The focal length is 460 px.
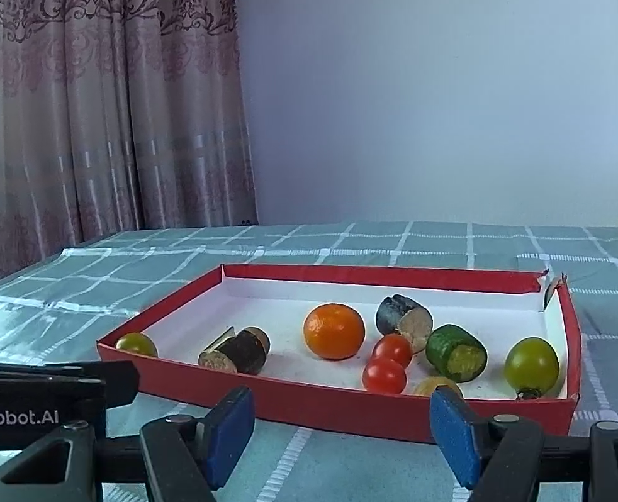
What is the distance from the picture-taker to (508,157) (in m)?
1.074

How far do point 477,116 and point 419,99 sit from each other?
0.162 meters

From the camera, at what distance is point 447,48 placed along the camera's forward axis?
3.558 ft

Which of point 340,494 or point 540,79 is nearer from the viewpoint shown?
point 340,494

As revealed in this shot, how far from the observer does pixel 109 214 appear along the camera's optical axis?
1066 mm

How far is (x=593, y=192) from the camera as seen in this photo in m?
0.972

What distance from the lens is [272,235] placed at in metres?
0.722

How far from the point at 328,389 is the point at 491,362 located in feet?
0.431

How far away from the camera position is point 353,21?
1.197 meters

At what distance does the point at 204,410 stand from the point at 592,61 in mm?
1090

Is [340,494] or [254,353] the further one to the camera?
[254,353]

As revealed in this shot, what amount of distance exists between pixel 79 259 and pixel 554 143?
1.033 metres

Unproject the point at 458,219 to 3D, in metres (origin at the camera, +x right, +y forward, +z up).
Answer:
(0.388, 1.188, 0.086)

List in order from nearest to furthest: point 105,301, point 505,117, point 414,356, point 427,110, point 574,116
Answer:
point 414,356, point 105,301, point 574,116, point 505,117, point 427,110

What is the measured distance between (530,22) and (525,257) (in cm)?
75.8

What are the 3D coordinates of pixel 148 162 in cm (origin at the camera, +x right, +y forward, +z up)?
(-42.2, 117.4, 23.4)

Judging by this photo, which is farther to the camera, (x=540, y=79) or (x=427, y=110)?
(x=427, y=110)

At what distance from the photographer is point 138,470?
8.0 centimetres

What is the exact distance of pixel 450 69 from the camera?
3.589ft

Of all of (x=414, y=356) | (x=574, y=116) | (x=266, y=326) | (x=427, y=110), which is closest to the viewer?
(x=414, y=356)

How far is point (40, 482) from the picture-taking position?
0.228 ft

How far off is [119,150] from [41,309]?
71.0 centimetres

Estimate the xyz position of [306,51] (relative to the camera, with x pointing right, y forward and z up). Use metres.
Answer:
(-0.013, 1.300, 0.586)
